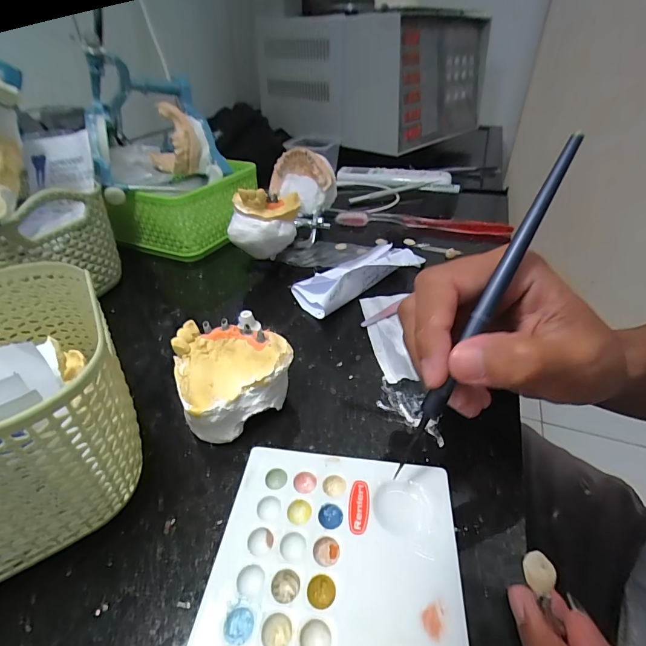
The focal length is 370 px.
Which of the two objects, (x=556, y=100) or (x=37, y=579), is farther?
(x=556, y=100)

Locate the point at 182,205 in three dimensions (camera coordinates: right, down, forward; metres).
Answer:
(-0.127, -0.106, 0.340)

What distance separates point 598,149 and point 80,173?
136.9 centimetres

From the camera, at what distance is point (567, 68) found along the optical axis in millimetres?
1007

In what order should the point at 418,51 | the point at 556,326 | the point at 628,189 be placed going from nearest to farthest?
1. the point at 556,326
2. the point at 418,51
3. the point at 628,189

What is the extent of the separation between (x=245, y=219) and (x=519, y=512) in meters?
0.263

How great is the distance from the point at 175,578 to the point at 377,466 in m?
0.096

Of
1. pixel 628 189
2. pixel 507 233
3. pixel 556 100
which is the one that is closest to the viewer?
pixel 507 233

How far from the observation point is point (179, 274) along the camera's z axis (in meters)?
0.384

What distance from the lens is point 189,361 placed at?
0.681 feet

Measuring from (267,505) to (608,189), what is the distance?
1444 millimetres

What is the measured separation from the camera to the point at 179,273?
1.255 feet

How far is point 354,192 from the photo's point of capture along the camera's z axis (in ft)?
1.823

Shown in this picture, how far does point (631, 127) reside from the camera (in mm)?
1093

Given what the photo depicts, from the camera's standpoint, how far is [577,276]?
4.187ft

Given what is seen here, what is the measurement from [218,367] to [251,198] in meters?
0.147

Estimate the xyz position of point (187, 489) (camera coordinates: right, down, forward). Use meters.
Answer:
(-0.066, 0.081, 0.183)

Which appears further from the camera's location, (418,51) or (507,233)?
(418,51)

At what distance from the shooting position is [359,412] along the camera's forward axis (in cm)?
21.8

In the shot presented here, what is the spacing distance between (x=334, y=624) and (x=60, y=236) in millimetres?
290

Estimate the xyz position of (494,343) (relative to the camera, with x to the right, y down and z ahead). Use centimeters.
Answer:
(6.7, 0.8, 14.6)

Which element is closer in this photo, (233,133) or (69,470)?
(69,470)

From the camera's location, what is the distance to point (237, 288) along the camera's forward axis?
0.425 metres
